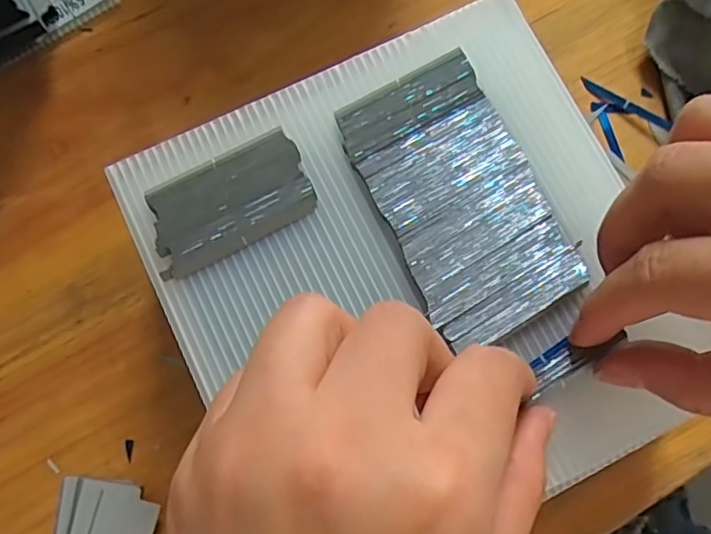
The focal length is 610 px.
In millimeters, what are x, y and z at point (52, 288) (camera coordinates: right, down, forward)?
(-131, 9, 264)

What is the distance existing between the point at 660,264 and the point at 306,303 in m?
0.09

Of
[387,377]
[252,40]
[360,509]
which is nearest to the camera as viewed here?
[360,509]

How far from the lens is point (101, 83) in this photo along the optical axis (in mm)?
280

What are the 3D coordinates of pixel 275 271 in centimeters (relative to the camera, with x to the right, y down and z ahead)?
(-2.7, 0.2, 20.7)

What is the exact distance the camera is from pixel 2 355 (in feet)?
0.85

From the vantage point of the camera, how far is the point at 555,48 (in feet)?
0.95

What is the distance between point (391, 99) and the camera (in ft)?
0.71

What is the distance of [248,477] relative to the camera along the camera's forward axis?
12.5cm

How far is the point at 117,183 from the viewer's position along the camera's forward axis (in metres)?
0.21

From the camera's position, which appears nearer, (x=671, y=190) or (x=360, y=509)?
(x=360, y=509)

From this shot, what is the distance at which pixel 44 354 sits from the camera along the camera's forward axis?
25.8 cm

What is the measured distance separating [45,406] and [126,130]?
124mm

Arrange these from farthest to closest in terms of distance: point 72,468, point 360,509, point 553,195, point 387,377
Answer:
point 72,468 → point 553,195 → point 387,377 → point 360,509

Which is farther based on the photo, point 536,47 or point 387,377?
point 536,47

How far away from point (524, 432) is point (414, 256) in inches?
2.55

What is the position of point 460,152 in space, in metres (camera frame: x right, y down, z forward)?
(0.036, -0.039, 0.211)

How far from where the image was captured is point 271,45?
28.5 cm

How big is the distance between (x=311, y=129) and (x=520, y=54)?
8.1 centimetres

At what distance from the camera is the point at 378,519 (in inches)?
4.59

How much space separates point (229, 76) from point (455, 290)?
0.15 metres

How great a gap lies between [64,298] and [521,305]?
190 millimetres
